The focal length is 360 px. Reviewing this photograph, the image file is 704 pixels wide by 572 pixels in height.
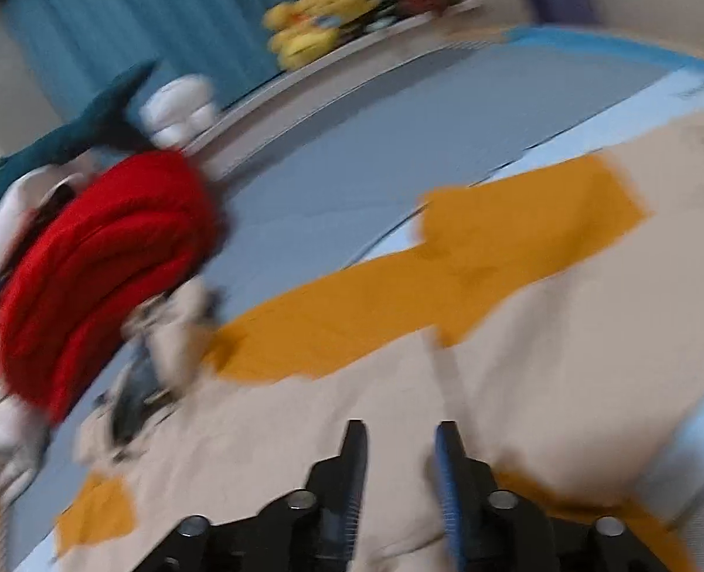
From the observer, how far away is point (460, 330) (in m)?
0.219

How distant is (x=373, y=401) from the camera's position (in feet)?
0.710

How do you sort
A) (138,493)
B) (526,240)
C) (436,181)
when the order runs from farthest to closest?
(436,181)
(138,493)
(526,240)

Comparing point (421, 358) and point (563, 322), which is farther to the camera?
point (421, 358)

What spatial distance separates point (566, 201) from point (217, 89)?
1636 mm

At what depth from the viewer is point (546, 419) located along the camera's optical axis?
0.487ft

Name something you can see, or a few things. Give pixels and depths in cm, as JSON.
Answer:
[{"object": "folded red quilted jacket", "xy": [104, 266], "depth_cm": 48.1}]

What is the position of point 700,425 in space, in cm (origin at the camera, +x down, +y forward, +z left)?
(6.4, 10.6, -17.4)

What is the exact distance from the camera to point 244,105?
89.7cm

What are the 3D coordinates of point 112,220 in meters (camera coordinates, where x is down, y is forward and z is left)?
(-0.111, 0.455, 0.364)

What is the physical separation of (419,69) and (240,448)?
3.049 feet

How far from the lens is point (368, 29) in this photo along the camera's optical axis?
925 millimetres

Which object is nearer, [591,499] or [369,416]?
[591,499]

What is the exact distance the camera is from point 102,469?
0.290 metres

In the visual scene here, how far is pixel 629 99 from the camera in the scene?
32.2 cm

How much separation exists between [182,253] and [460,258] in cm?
46.1

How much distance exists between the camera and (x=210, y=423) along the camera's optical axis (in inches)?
10.87

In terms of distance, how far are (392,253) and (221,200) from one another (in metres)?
0.605
